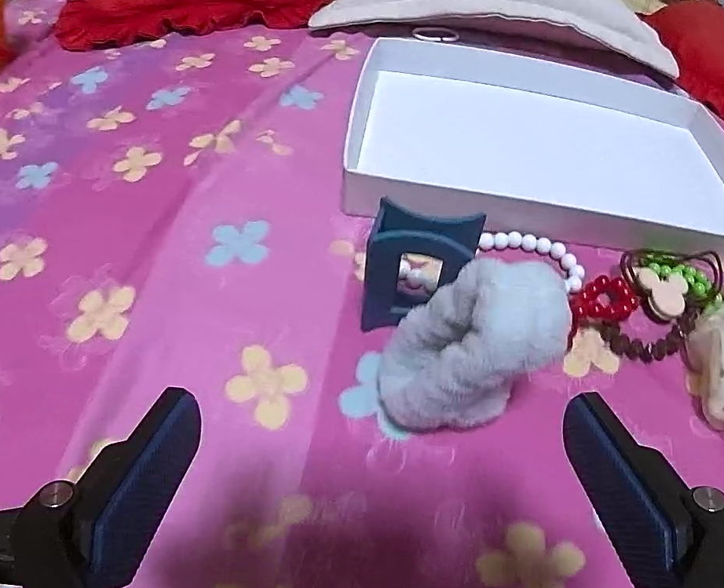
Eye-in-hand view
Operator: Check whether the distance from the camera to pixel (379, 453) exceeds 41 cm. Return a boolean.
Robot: false
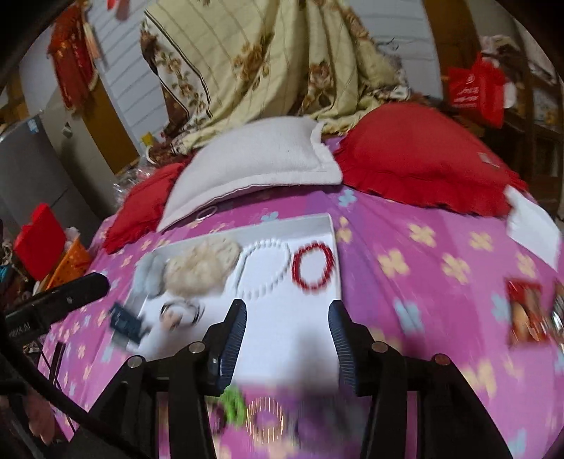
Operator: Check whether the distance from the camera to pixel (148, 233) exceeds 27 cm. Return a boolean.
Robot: true
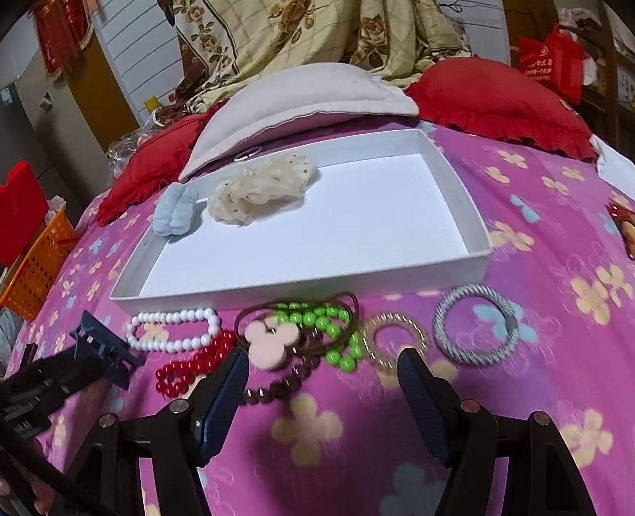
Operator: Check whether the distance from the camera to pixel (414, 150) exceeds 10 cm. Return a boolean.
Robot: true
